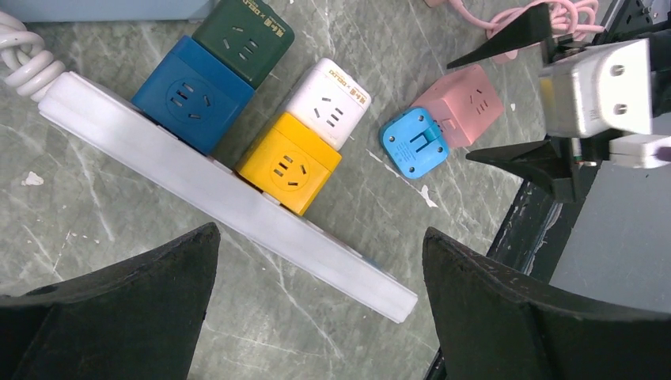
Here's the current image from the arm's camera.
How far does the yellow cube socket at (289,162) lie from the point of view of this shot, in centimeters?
The range from the camera to the yellow cube socket at (289,162) is 26.0 cm.
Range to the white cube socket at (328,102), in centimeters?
From the lens, the white cube socket at (328,102) is about 27.7 cm away.
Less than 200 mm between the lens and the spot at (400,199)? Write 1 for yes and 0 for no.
0
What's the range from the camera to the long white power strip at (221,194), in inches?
The long white power strip at (221,194) sits 8.9 in from the camera.
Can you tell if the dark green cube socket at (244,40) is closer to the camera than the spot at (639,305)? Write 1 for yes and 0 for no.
1
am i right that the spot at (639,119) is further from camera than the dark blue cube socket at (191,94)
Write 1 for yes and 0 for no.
0
